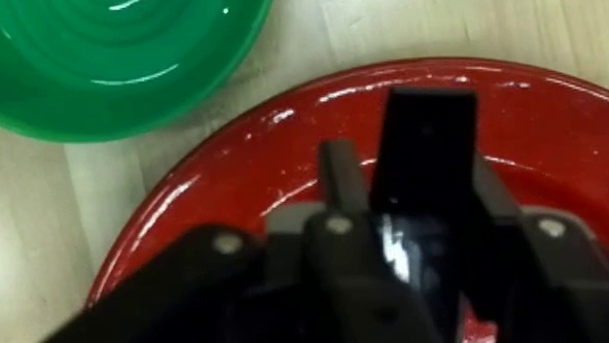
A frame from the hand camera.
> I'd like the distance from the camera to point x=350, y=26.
approximately 276 mm
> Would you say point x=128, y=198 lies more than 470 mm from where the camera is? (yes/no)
no
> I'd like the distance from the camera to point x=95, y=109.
approximately 251 mm
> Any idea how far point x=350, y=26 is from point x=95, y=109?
approximately 97 mm
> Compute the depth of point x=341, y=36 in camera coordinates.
approximately 277 mm
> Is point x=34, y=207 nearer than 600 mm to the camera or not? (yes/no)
yes
